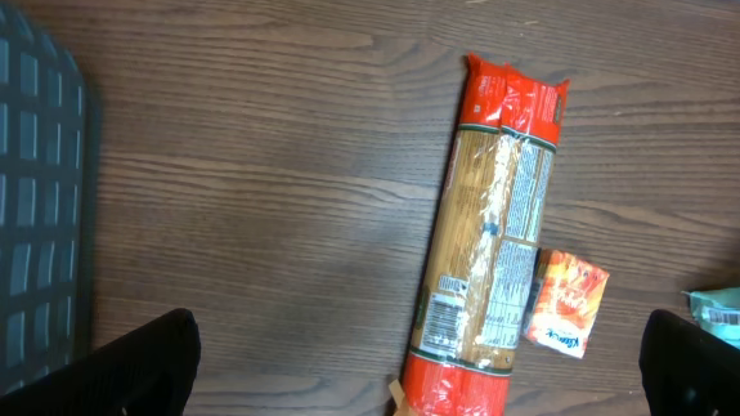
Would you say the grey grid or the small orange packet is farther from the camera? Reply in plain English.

Between the grey grid and the small orange packet, the more distant from the lens is the small orange packet.

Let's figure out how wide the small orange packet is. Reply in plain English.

To grasp the small orange packet, the gripper must open about 5.5 cm.

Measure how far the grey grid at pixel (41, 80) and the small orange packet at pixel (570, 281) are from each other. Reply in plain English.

The straight-line distance between the grey grid at pixel (41, 80) and the small orange packet at pixel (570, 281) is 38.2 cm.

